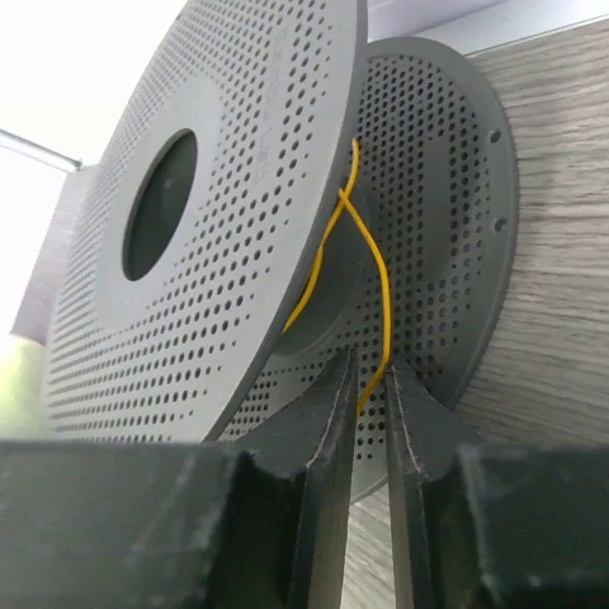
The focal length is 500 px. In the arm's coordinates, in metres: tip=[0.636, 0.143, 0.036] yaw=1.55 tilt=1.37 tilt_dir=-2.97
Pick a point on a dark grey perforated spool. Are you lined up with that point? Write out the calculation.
Dark grey perforated spool: at (437, 199)
Spot straight below the gripper: (369, 363)
Error right in the image ≈ 0.021 m
Error up in the image ≈ 0.054 m
Image right, in the arm's axes = (cos(yaw), sin(yaw)) = (cos(1.55), sin(1.55)) = (0.021, 1.000)
Image up, in the arm's axes = (-sin(yaw), cos(yaw)) = (-1.000, 0.021)
Move = error right · image right + error up · image up = 0.021 · (0.021, 1.000) + 0.054 · (-1.000, 0.021) = (-0.054, 0.022) m
Goal = tip + move = (0.636, 0.143) + (-0.054, 0.022) = (0.582, 0.165) m
Length of the move = √((-0.054)² + 0.022²) = 0.058 m
Lined up (within 0.02 m)? 0.058 ≥ 0.02, so no
